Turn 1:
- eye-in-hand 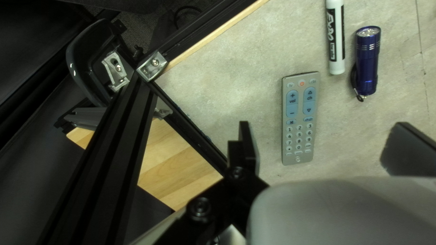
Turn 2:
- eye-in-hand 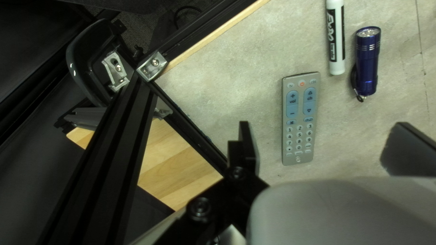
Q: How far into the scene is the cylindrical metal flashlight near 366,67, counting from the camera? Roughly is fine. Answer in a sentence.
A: The distance from the camera to the cylindrical metal flashlight near 366,67 is 30 centimeters.
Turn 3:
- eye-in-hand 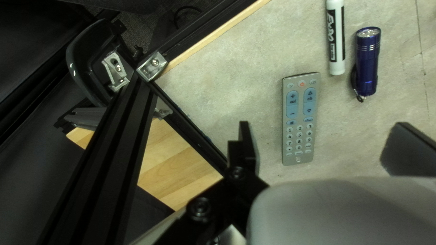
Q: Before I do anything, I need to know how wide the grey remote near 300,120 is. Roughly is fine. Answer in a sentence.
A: From the image, the width of the grey remote near 300,120 is estimated at 5 centimeters.
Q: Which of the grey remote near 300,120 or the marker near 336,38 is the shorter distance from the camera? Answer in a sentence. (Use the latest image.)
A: Between the grey remote near 300,120 and the marker near 336,38, the lens is nearest to the marker.
